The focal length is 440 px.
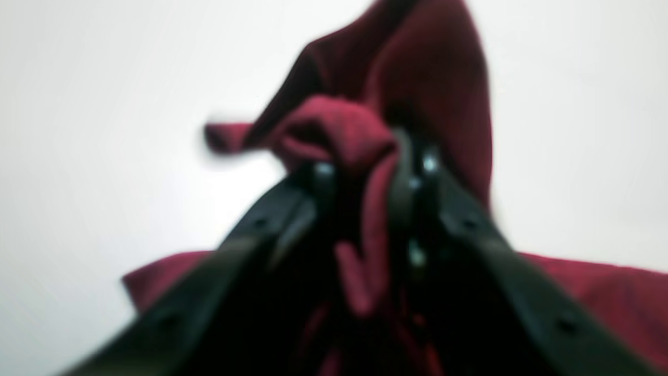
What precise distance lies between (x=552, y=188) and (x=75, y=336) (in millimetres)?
240

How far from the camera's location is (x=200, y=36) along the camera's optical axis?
284 mm

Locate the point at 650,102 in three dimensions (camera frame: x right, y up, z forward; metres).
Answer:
(0.222, 0.060, 0.292)

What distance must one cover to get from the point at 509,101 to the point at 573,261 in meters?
0.113

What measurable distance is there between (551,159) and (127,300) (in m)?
0.233

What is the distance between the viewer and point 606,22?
34.3 centimetres

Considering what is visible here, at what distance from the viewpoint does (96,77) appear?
0.842 feet

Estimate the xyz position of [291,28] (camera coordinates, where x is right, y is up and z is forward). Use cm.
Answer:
(-2.8, 10.7, 29.8)

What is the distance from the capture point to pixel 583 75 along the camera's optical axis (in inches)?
11.85

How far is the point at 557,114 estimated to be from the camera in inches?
10.86

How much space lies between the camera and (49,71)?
0.839ft

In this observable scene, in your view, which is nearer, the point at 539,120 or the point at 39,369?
the point at 39,369

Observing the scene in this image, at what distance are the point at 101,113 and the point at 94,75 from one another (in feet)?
0.099

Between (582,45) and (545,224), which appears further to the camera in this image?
(582,45)

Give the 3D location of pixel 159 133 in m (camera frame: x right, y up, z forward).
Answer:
(-0.091, 0.029, 0.239)

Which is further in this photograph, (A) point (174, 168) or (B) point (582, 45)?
(B) point (582, 45)

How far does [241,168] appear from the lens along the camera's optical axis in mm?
232

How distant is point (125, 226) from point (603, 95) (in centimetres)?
30.4

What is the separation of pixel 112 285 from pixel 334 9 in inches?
8.95

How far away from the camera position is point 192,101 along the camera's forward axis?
0.832 feet

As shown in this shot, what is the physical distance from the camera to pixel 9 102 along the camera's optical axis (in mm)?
241
